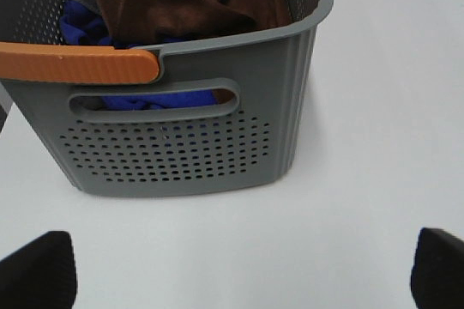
Hit the blue cloth near <83, 26> from its right side, as seen in the image: would it move toward the picture's middle? No.
Suppose a hand presses on the camera-view right side of the orange handle near <94, 64> and shoves it sideways; will the orange handle near <94, 64> go toward the gripper or away from the gripper? Away from the gripper.
After mirroring the image top-to-bottom, on which side of the gripper, left or right, would the orange handle near <94, 64> sit? Left.
